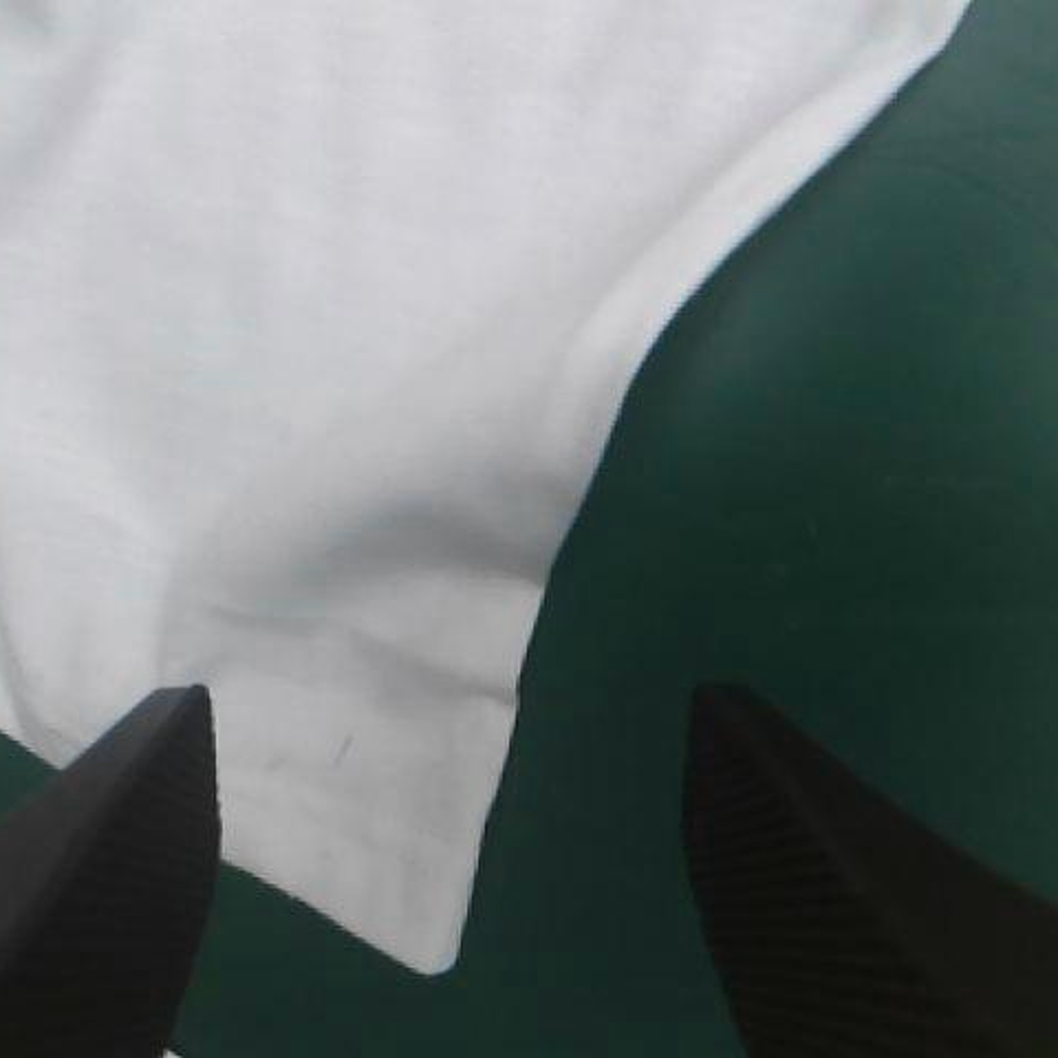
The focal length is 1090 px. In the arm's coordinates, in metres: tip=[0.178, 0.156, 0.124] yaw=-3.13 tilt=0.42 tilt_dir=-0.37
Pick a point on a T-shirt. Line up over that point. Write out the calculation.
T-shirt: at (184, 340)
Spot straight below the gripper: (556, 631)
Gap right in the picture ≈ -0.063 m
Gap up in the picture ≈ 0.041 m
Picture right, in the arm's axes = (cos(yaw), sin(yaw)) = (cos(-3.13), sin(-3.13)) = (-1.000, -0.012)
Picture up, in the arm's axes = (-sin(yaw), cos(yaw)) = (0.012, -1.000)
Move = gap right × picture right + gap up × picture up = -0.063 × (-1.000, -0.012) + 0.041 × (0.012, -1.000) = (0.063, -0.040) m
Goal = tip + move = (0.178, 0.156) + (0.063, -0.040) = (0.241, 0.116) m
Distance to move = √(0.063² + (-0.040)²) = 0.075 m
Lined up before moving (within 0.02 m)? 0.075 ≥ 0.02, so no
